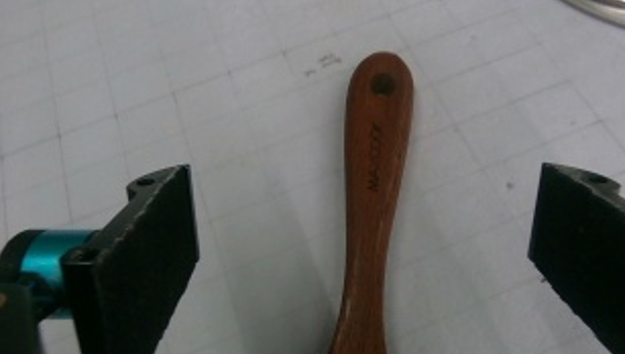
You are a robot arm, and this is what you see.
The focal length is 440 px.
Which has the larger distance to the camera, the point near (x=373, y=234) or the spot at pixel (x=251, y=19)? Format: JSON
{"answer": "spot at pixel (x=251, y=19)"}
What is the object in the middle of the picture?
A brown wooden utensil handle
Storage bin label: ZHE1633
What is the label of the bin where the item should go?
The item should go in bin ZHE1633.
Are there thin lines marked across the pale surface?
Yes, there are.
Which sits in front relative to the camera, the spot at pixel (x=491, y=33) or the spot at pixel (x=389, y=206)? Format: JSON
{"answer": "spot at pixel (x=389, y=206)"}
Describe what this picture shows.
A brown wooden utensil handle with dark lettering and a hole near its end lies on a pale surface between two black gripper jaws.
